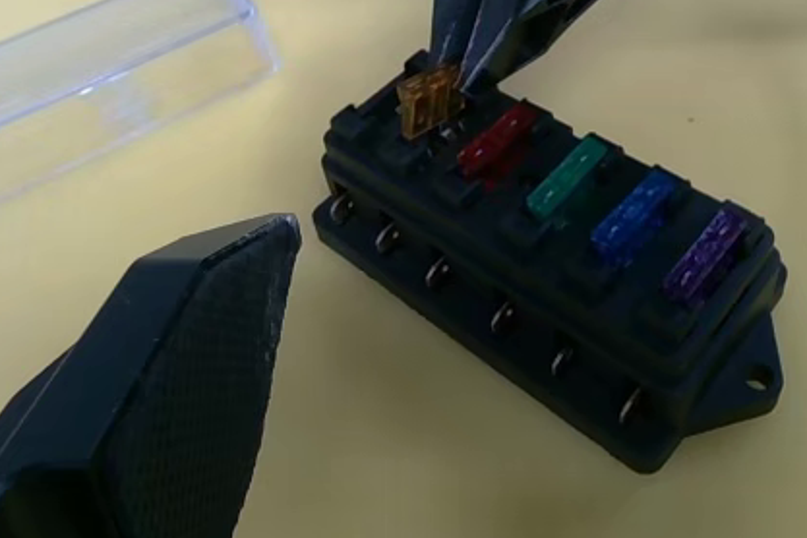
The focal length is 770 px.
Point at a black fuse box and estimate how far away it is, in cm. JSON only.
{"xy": [587, 326], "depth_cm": 14.2}
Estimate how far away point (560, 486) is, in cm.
14.5
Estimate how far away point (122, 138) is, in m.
0.223
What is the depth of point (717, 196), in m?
0.187
